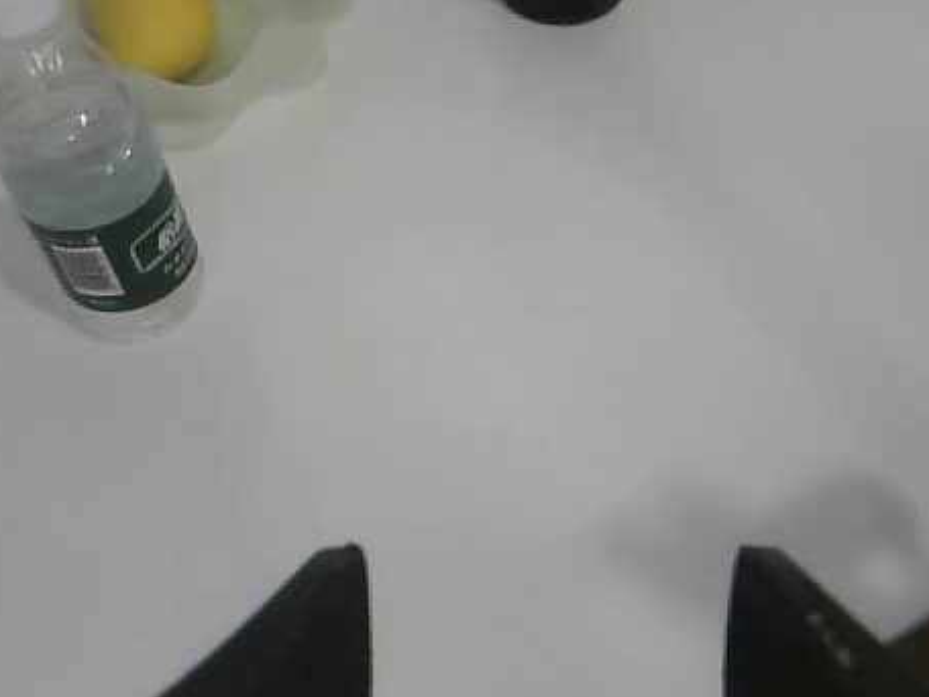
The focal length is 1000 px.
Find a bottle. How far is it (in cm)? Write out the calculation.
Position in the image: (68, 133)
Opposite edges: (0, 175), (139, 106)
Size in pixels = √((139 − 0)² + (175 − 106)²) = 155 px
Actual size ≈ 5.6 cm
Distance from the camera = focal length × actual size ÷ size in pixels = 1000 × 5.6 ÷ 155 = 36.1 cm
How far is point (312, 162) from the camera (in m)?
0.522
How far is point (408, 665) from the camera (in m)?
0.371
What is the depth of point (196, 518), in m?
0.405
